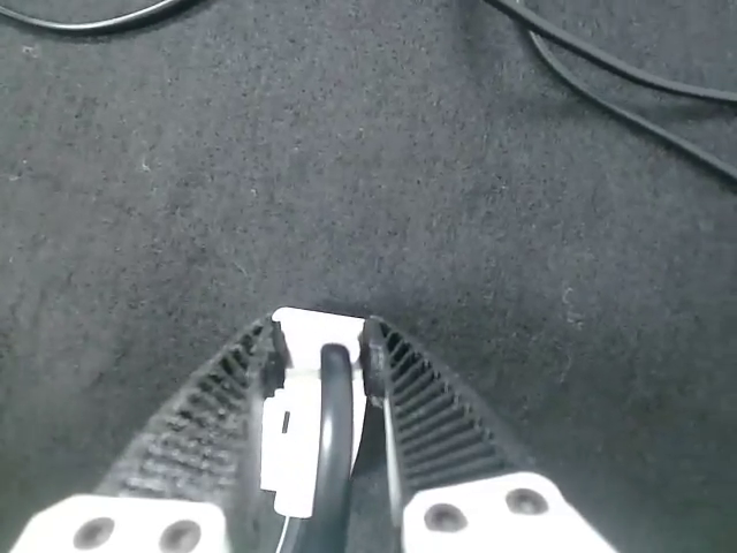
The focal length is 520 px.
Between the surface at (640,86) and the surface at (314,323), how far is it?
Answer: 12 centimetres.
How far away does the surface at (407,183) sit from the point where this was shot?
Answer: 16 centimetres.
Do you think the surface at (314,323) or the surface at (682,115) is closer to the camera?
Answer: The surface at (314,323).
What's the depth to the surface at (640,86)?
Answer: 16 centimetres.
How far off is the surface at (57,198) from whoever took this picture?
Answer: 18 centimetres.
